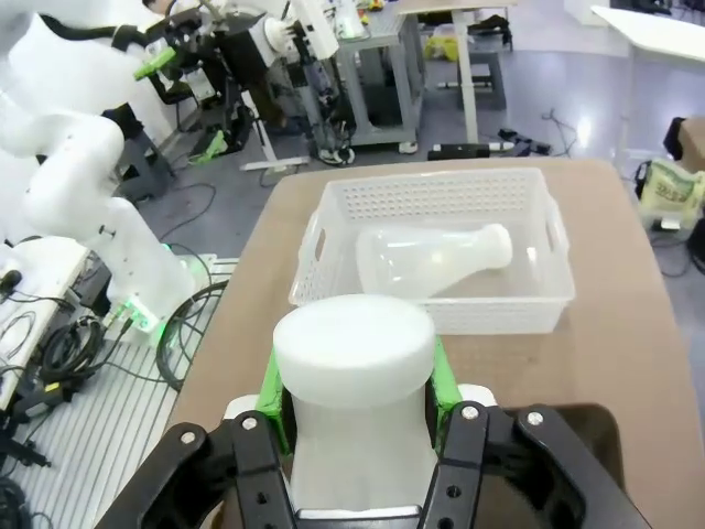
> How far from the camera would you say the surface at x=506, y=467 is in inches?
Approximately 3.8 inches.
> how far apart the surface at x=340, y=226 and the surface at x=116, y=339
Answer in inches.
Looks like 21.0 inches.
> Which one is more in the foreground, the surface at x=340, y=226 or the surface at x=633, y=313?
Looks like the surface at x=633, y=313.
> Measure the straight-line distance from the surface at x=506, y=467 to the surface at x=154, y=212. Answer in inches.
About 113.0 inches.
